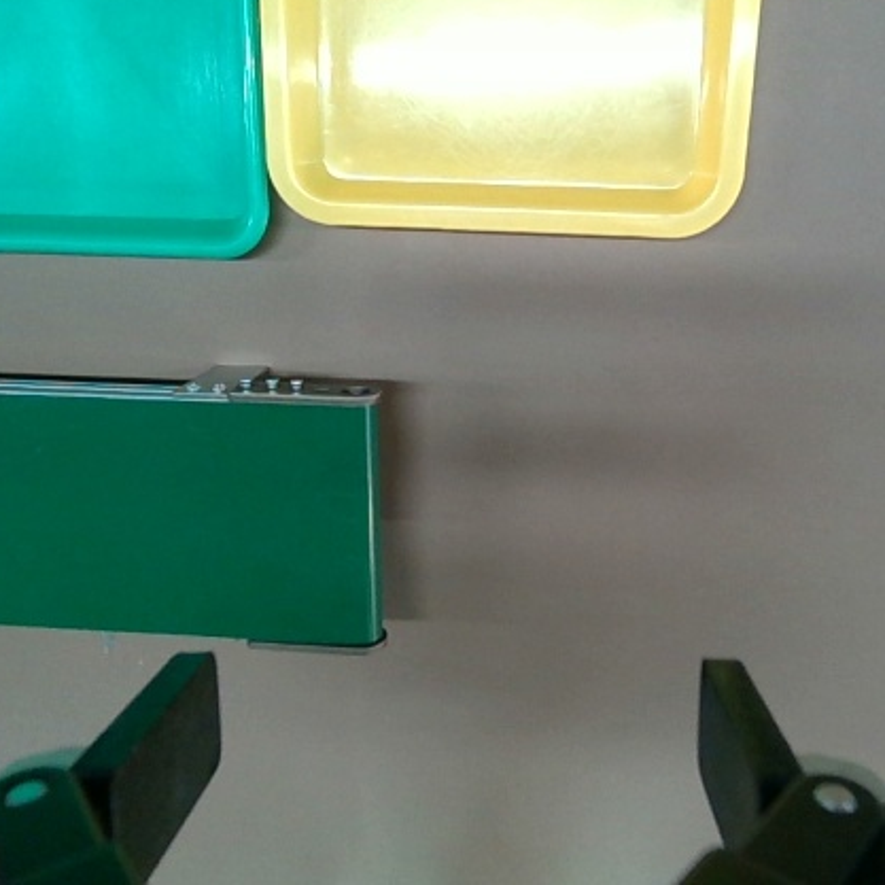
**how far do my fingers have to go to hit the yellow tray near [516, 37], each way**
Right: 1.1 cm, up: 21.5 cm, forward: 32.1 cm

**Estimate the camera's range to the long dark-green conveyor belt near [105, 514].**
47.6 cm

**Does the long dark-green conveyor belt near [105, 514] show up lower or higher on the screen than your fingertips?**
Higher

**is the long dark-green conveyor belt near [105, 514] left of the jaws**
Yes

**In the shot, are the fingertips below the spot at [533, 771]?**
No

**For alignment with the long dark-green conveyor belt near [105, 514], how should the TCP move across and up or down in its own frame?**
Left: 22.9 cm, down: 5.5 cm

